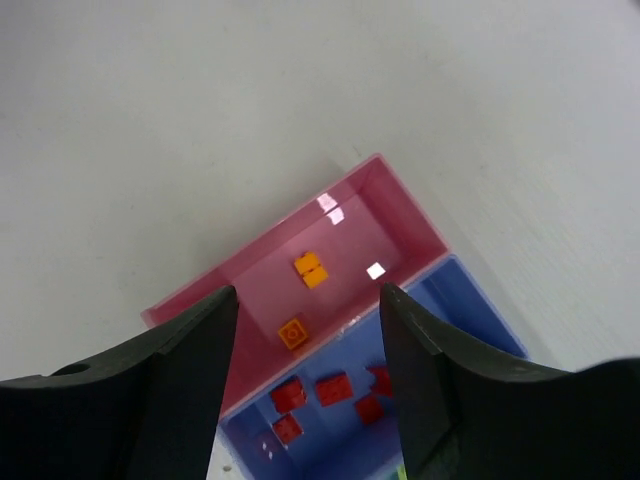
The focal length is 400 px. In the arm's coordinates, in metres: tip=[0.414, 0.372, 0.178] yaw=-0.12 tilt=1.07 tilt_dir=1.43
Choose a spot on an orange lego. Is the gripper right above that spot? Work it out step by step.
Orange lego: pixel (294, 335)
Spot straight below the gripper: (308, 307)
Gap right in the image ≈ -0.011 m
Gap up in the image ≈ -0.020 m
Image right, in the arm's axes = (cos(yaw), sin(yaw)) = (cos(-0.12), sin(-0.12)) = (0.993, -0.120)
Image up, in the arm's axes = (-sin(yaw), cos(yaw)) = (0.120, 0.993)
Move = gap right × image right + gap up × image up = -0.011 × (0.993, -0.120) + (-0.020) × (0.120, 0.993) = (-0.013, -0.019) m
New position = tip + move = (0.414, 0.372) + (-0.013, -0.019) = (0.401, 0.353) m
Length of the move = √((-0.013)² + (-0.019)²) = 0.023 m
Lined up (within 0.02 m)? 0.023 ≥ 0.02, so no
